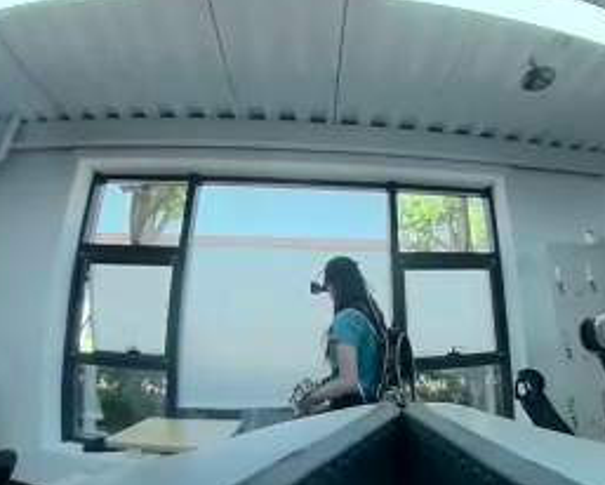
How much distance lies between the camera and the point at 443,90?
1.925 meters

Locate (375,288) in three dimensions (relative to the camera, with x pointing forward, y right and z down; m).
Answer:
(2.429, 0.498, 0.323)

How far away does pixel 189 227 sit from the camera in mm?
2477

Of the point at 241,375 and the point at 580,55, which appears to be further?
the point at 241,375

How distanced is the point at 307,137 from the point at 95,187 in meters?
1.570

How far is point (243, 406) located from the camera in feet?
7.212

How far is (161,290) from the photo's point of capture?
93.44 inches

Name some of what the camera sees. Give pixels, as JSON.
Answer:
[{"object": "window", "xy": [246, 300]}]

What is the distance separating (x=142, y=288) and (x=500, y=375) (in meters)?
2.586

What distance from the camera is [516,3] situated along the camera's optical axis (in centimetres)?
100.7

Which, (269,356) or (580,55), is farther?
(269,356)

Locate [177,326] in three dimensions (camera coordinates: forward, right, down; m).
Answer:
(2.310, -0.813, 0.532)

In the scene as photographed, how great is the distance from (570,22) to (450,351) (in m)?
2.136

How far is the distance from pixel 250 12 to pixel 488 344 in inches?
101.19

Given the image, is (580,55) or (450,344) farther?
(450,344)

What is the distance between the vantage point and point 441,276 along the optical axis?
2432mm

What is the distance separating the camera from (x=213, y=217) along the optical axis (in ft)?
8.304

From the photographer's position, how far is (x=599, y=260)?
6.097ft
